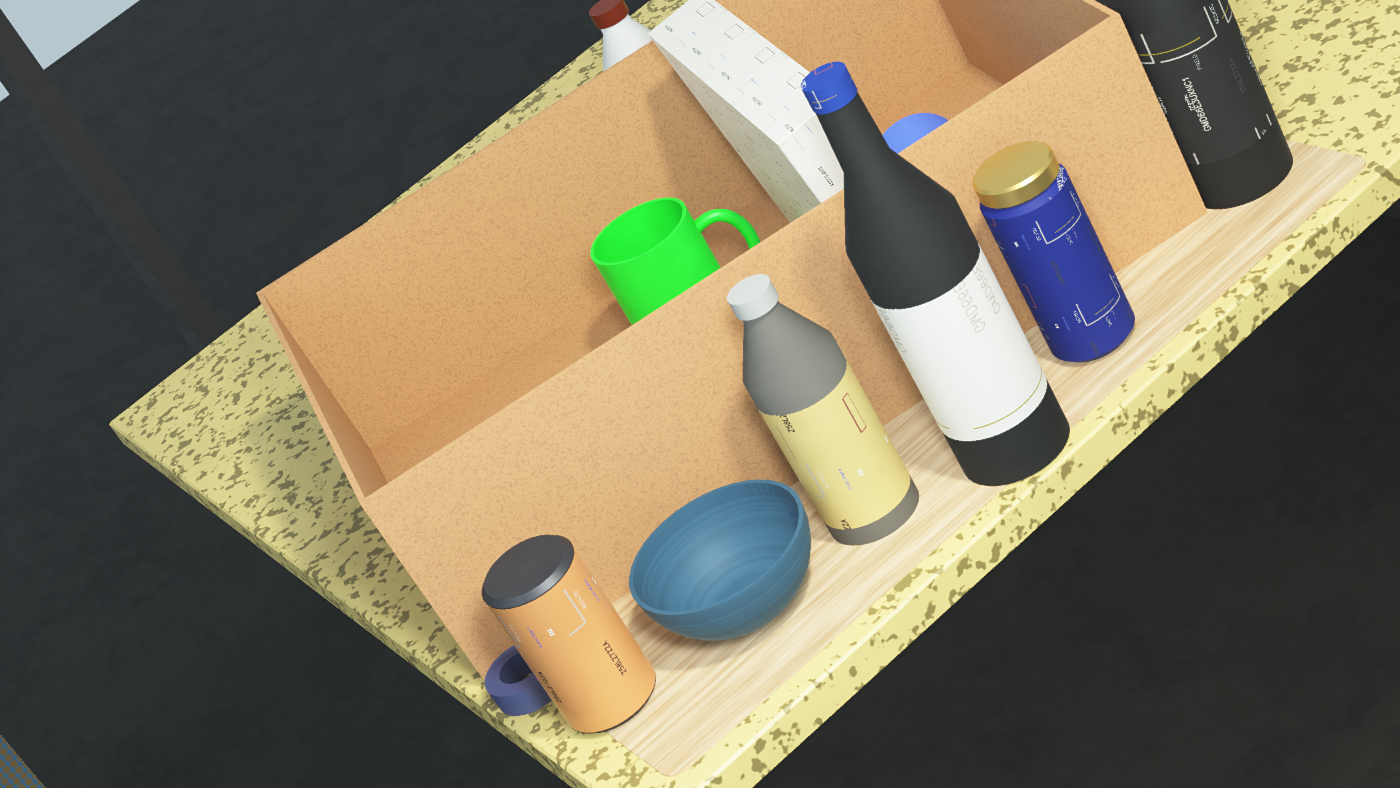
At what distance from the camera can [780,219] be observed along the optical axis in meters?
2.078

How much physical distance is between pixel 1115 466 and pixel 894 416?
1224mm

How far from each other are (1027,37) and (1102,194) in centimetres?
21.6

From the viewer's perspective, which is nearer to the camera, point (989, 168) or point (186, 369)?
point (989, 168)

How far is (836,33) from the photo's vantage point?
2.091 m

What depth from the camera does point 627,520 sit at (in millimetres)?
1742

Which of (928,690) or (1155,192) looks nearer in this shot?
(1155,192)

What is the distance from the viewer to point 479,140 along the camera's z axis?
8.205ft

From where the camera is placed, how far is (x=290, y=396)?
88.67 inches

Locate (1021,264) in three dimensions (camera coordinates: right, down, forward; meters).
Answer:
(0.211, -0.085, 1.682)

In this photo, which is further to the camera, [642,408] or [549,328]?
[549,328]

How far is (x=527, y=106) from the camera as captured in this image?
8.239 feet

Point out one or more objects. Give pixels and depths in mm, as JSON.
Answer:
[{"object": "bowl", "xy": [724, 561], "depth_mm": 1717}, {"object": "can", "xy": [569, 633], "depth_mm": 1605}]

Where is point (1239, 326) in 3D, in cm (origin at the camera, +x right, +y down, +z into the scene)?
(35.9, -4.5, 170.7)

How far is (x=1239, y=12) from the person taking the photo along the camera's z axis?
6.568ft

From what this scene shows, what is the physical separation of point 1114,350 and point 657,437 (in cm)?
31.2

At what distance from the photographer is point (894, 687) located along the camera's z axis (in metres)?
2.826

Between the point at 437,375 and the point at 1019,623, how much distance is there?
3.126ft
